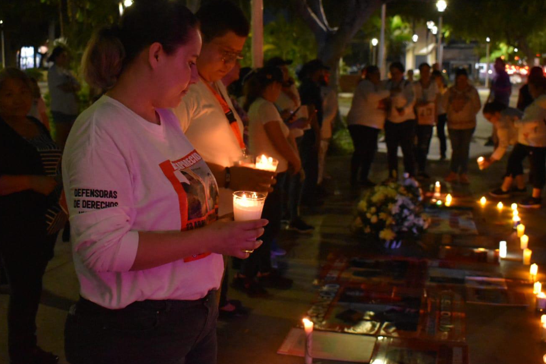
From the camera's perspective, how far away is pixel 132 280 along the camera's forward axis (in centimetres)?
198

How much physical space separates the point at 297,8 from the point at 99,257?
1342 centimetres

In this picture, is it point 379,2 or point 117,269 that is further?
point 379,2

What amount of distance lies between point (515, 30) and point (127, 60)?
81.2 ft

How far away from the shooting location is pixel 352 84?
38.9 metres

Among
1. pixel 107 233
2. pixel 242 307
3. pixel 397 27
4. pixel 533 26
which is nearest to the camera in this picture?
pixel 107 233

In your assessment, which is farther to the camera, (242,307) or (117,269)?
(242,307)

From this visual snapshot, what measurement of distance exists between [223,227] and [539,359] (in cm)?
348

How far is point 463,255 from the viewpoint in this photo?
7.19 m

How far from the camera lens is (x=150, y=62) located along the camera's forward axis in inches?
78.9

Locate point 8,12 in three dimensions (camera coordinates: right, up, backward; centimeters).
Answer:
(-1346, 861, -3467)

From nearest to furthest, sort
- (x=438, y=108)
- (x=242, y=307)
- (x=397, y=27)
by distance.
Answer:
(x=242, y=307), (x=438, y=108), (x=397, y=27)

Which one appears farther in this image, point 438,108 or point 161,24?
point 438,108

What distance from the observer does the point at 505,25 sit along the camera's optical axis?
70.7 ft

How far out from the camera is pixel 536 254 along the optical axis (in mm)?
7288

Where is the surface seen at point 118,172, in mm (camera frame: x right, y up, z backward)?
(-422, 27, -1868)

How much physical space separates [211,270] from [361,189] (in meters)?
8.78

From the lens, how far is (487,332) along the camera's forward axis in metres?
5.10

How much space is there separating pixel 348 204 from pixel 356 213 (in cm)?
198

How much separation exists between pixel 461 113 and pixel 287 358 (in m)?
7.68

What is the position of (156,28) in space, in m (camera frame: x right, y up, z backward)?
(-0.34, 0.45, -1.99)

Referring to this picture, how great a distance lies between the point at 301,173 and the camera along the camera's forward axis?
752 cm

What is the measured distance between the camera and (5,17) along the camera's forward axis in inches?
1450
